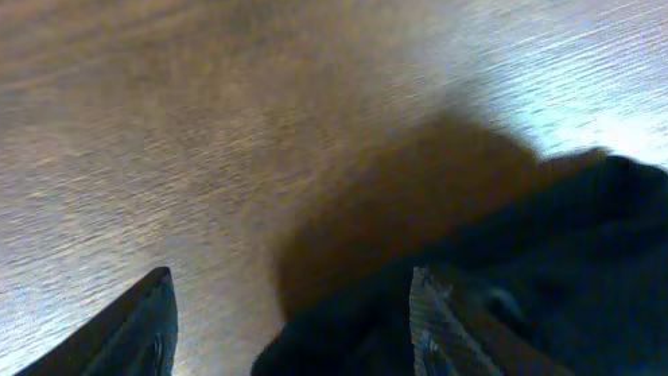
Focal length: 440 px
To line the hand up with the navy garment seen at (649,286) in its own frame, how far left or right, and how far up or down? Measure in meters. 0.114 m to the right / 0.032 m down.
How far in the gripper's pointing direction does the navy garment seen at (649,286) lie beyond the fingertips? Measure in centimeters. Approx. 3.2 cm.
